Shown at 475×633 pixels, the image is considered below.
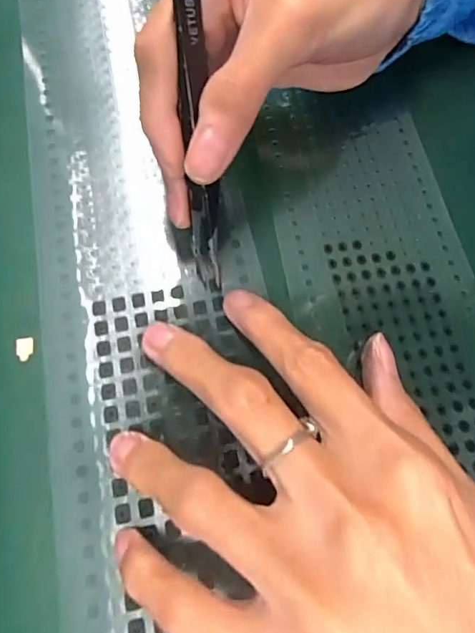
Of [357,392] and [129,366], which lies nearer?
[357,392]

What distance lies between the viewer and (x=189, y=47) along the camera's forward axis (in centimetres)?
12.7

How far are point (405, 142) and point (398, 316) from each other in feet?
0.304

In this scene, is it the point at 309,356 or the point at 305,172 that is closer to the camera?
the point at 309,356

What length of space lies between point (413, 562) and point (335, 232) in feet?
0.406

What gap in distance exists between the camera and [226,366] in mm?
152

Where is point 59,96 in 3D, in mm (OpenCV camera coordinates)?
(-78, -97, 192)

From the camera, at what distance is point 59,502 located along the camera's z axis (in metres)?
0.166

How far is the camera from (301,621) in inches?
5.00

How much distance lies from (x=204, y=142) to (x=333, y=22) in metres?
0.052

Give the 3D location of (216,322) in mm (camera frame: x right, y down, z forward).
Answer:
(-8, -2, 180)

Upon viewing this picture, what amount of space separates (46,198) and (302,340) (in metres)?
0.111

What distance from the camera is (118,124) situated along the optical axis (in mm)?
194

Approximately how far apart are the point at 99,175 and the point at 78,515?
11.6 cm

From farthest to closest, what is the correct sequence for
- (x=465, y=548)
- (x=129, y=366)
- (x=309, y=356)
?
(x=129, y=366), (x=309, y=356), (x=465, y=548)

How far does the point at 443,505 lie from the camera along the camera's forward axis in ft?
0.426

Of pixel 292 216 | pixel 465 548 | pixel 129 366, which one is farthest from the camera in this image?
pixel 292 216

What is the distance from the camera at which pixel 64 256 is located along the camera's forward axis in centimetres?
18.0

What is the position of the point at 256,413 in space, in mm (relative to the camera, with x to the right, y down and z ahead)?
(4, 22, 142)

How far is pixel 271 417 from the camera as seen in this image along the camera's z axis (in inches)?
5.57

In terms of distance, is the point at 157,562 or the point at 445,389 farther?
the point at 445,389

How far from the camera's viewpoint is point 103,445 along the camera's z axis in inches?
6.69
